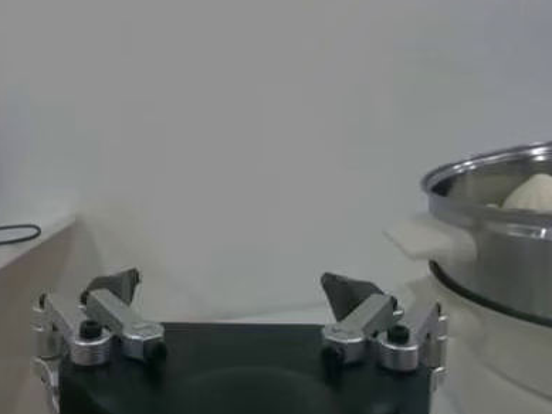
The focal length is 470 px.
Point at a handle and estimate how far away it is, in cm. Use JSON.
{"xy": [430, 240], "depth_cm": 34.7}
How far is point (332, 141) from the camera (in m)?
0.675
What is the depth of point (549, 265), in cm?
28.5
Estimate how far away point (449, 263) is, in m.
0.346
